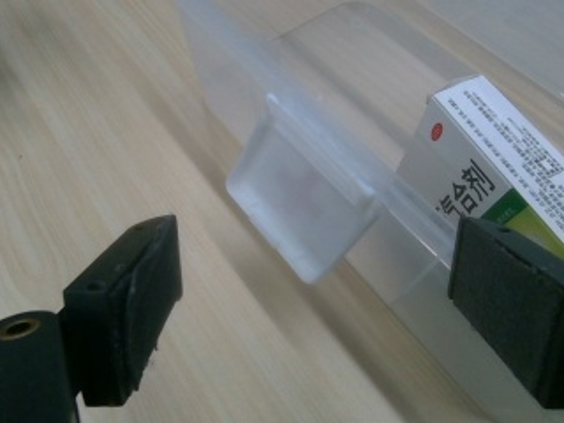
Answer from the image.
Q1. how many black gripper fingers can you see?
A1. there are two black gripper fingers.

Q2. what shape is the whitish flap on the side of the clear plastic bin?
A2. roughly square with rounded corners

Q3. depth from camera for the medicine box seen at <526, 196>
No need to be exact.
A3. 137 millimeters

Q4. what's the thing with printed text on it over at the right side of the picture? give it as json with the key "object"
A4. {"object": "small cardboard box"}

